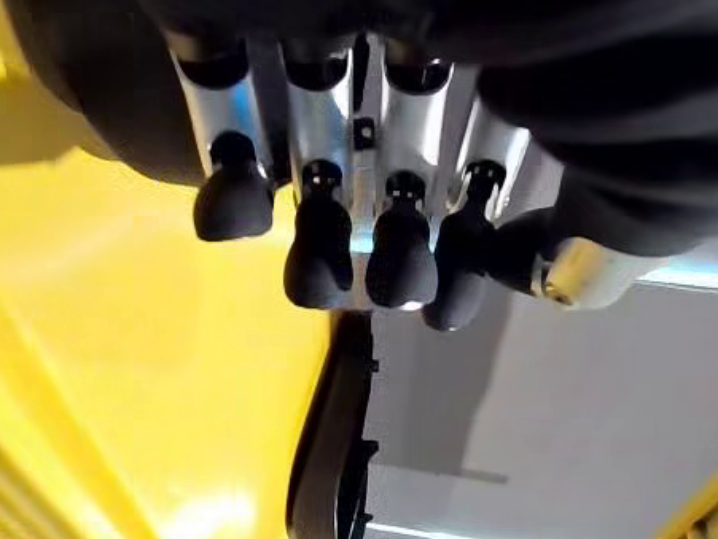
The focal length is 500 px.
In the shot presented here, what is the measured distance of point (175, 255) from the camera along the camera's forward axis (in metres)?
0.22

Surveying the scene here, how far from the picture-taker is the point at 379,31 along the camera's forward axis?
6.5cm

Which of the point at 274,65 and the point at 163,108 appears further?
the point at 163,108

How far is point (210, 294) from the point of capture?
0.852ft

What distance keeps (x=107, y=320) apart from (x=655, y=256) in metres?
0.17

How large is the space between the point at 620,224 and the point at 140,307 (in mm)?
177

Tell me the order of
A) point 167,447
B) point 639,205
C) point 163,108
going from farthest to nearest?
point 167,447 > point 163,108 > point 639,205

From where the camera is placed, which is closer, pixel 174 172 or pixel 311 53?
pixel 311 53

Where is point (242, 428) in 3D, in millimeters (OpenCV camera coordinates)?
(-77, 106, 321)

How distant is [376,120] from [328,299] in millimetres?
43

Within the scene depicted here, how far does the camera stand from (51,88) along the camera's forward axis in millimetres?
146

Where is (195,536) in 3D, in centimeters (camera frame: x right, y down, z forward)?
(-9.0, 14.7, 26.0)

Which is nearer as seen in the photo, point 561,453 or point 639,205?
point 639,205

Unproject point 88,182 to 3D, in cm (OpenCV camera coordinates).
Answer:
(-8.7, -2.8, 16.4)

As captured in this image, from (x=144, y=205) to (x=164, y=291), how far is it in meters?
0.04

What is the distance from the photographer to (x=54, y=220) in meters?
0.15

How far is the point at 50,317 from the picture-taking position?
0.15 metres

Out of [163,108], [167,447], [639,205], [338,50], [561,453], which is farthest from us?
[561,453]

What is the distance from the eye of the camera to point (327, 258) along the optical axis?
4.44 inches

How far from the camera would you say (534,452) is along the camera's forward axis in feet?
4.46

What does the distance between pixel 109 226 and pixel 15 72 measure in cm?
5.5

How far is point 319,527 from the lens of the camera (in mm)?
431
